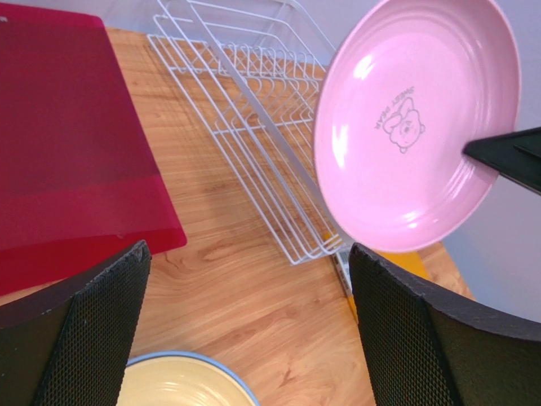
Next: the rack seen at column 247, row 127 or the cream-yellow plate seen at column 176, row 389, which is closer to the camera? Pretty sure it's the cream-yellow plate.
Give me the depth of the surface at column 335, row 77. 25.5 centimetres, roughly.
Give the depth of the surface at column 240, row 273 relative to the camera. It's roughly 42.8 centimetres from the lens.
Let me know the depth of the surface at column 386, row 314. Roughly 10.9 centimetres from the viewpoint.
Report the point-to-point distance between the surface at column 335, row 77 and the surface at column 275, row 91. About 42.3 centimetres.
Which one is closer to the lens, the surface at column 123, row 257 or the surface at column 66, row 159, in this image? That would be the surface at column 123, row 257.
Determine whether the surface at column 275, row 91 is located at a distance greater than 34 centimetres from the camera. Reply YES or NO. YES
